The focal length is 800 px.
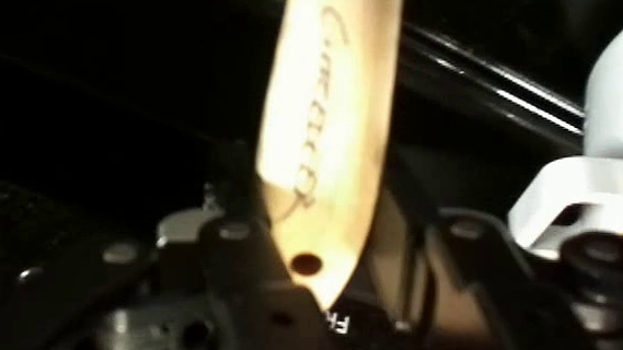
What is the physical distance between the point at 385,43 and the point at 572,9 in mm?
309

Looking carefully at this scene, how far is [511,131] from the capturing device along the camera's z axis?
1.630 feet

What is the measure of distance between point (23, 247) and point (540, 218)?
0.749 ft

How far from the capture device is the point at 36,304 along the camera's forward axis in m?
0.103

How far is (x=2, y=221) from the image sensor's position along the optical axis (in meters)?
0.267

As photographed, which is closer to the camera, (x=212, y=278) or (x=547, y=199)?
(x=212, y=278)

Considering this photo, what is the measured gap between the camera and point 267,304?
10.2 centimetres

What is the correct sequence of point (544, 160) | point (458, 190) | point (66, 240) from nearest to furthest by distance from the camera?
point (66, 240), point (458, 190), point (544, 160)

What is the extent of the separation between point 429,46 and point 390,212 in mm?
312

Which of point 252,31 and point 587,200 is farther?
point 252,31

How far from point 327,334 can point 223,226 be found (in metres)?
0.036

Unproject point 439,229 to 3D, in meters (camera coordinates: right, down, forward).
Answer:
(0.020, 0.008, 0.135)

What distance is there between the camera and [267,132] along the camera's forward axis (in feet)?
0.506

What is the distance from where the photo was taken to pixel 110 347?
11.4 cm

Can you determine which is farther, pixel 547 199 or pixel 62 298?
pixel 547 199

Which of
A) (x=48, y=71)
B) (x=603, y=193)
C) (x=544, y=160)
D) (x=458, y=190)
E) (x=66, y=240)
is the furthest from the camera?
(x=544, y=160)

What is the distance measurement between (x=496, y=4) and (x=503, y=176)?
114 mm

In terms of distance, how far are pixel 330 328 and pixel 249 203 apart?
0.146ft

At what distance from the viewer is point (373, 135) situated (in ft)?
0.507

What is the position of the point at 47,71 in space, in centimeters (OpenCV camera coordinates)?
(-10.9, -4.3, 31.9)

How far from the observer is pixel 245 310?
101 mm

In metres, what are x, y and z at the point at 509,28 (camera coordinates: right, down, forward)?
(0.103, -0.078, 0.448)

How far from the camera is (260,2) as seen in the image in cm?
38.9
